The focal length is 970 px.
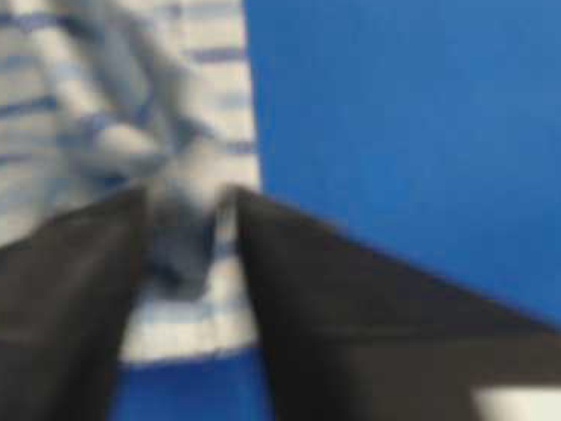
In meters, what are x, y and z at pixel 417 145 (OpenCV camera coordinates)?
(0.037, -0.018, 0.264)

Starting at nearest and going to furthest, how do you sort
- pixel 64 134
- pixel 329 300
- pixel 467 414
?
pixel 467 414 → pixel 329 300 → pixel 64 134

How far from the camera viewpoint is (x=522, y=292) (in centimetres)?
25.7

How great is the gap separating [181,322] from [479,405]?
0.451 feet

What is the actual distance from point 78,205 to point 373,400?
13.8 centimetres

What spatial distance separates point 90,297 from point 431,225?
14.2 cm

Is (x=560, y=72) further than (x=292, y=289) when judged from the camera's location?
Yes

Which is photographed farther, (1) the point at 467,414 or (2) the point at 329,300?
(2) the point at 329,300

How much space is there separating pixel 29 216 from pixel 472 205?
116mm

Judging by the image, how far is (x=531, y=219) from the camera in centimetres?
26.5

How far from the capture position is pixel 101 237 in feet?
0.46

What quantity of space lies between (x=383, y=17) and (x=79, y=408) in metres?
0.18

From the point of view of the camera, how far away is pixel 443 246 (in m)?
0.26

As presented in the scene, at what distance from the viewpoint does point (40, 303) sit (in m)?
0.11

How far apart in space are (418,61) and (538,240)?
0.192ft

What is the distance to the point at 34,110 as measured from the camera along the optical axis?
231mm

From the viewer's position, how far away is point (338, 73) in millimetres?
265

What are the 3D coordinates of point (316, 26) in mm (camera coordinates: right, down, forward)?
(10, -51, 268)

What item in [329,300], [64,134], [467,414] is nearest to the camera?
[467,414]

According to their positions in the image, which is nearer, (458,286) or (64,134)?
(458,286)

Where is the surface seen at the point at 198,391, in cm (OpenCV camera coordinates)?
(-1.9, 4.2, 22.7)

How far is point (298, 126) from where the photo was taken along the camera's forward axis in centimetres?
25.6

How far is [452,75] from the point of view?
0.27m
